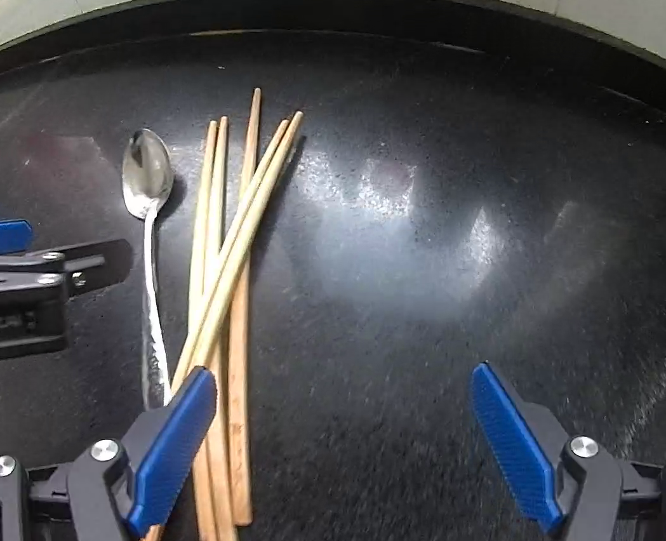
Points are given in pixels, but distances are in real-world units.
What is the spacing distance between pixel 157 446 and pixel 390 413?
0.098 metres

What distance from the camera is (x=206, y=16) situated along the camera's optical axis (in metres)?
0.268

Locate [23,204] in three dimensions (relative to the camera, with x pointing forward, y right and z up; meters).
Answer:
(0.219, -0.231, 0.049)

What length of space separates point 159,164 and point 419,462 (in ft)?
0.660

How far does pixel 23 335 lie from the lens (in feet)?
0.256

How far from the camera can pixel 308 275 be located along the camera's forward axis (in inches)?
6.97

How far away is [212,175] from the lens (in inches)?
8.04

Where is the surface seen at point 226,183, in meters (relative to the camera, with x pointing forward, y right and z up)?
(0.204, -0.058, 0.048)

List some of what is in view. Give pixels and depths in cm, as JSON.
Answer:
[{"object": "glossy black speckled stone countertop", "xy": [470, 247], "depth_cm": 17.7}, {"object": "metal spoon", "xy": [147, 207], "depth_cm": 19.9}]

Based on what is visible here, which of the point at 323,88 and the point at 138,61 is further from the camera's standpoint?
the point at 138,61

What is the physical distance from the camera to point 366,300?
0.170 metres

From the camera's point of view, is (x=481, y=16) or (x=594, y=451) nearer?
(x=594, y=451)

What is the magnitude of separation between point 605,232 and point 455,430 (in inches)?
5.33

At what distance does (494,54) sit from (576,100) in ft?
0.229

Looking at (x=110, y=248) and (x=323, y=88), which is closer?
(x=110, y=248)

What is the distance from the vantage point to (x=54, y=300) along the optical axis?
8.3cm

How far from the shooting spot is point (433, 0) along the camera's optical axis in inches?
8.63

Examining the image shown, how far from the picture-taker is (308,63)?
0.247m
